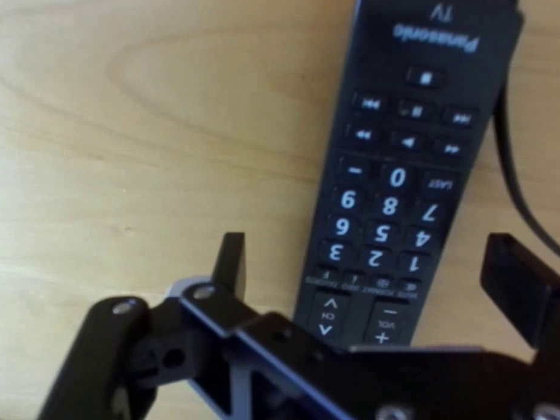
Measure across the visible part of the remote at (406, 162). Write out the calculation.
Real size ≈ 4.8 cm
Opposite edges: (327, 147), (469, 175)
Size in pixels = sqrt((469 - 327)^2 + (175 - 147)^2) = 145 px
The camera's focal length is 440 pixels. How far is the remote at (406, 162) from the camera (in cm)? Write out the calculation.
Depth = focal length * real size / size in pixels = 440 * 4.8 / 145 = 14.6 cm
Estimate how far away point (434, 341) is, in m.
0.209
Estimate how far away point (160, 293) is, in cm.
20.2
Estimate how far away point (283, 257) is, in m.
0.192
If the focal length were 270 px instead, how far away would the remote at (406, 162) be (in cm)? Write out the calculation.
Depth = focal length * real size / size in pixels = 270 * 4.8 / 145 = 8.9 cm
